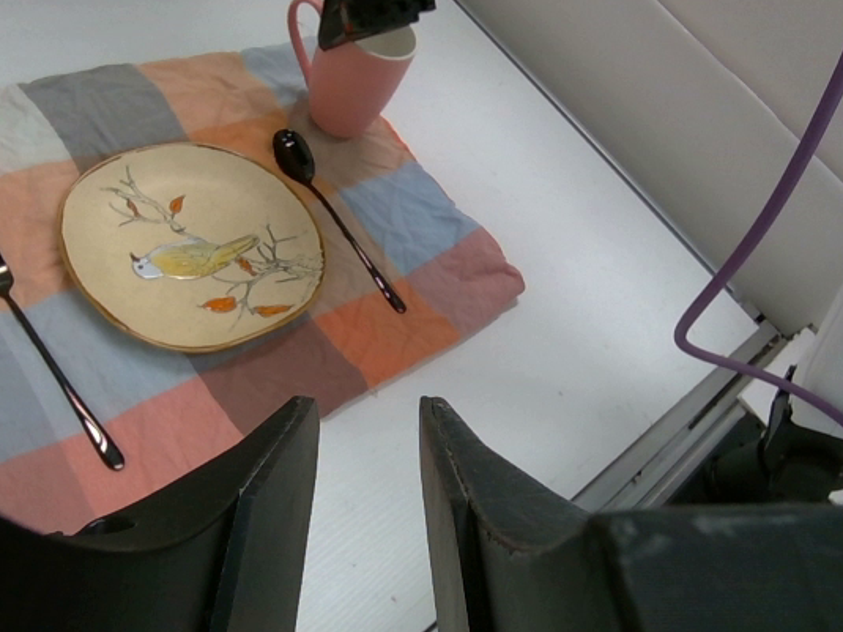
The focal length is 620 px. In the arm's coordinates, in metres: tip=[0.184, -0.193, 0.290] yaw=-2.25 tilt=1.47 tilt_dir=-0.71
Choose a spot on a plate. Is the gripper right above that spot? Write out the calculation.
Plate: pixel (186, 241)
Spot straight below the gripper: (232, 606)
Error right in the image ≈ -0.073 m
Error up in the image ≈ 0.264 m
Image right, in the arm's axes = (cos(yaw), sin(yaw)) = (cos(-2.25), sin(-2.25)) = (-0.628, -0.778)
Image up, in the arm's axes = (-sin(yaw), cos(yaw)) = (0.778, -0.628)
Move = error right × image right + error up × image up = -0.073 × (-0.628, -0.778) + 0.264 × (0.778, -0.628) = (0.251, -0.109) m
Target = tip + move = (0.184, -0.193) + (0.251, -0.109) = (0.435, -0.302) m
Length of the move = √(0.251² + (-0.109)²) = 0.274 m
Lined up (within 0.02 m)? 0.274 ≥ 0.02, so no
